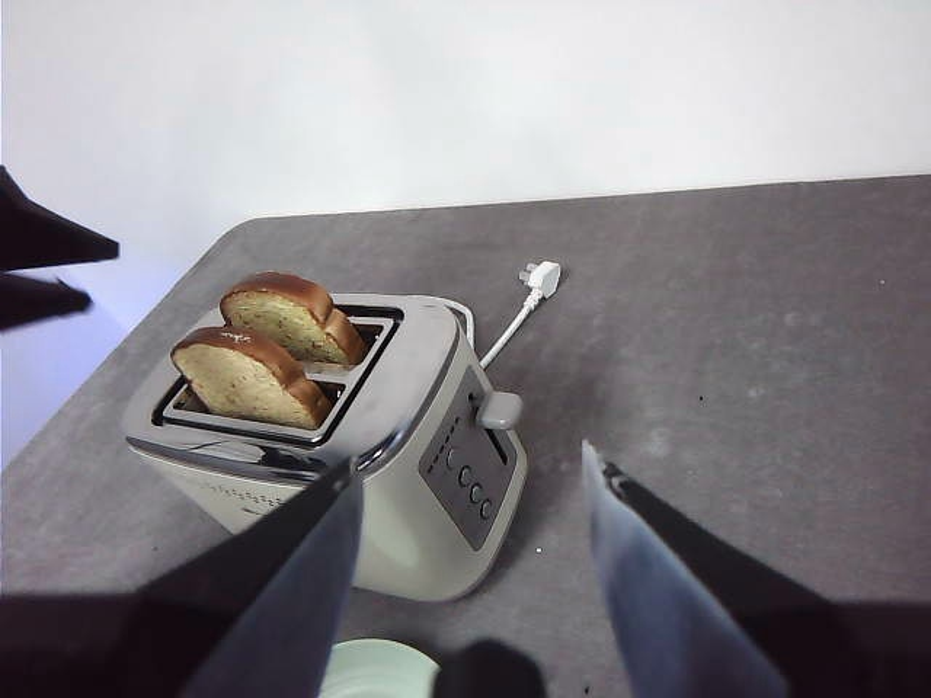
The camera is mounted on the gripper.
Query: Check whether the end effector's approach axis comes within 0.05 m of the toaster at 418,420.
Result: no
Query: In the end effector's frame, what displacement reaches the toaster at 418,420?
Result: 0.034 m to the left, 0.110 m down, 0.232 m forward
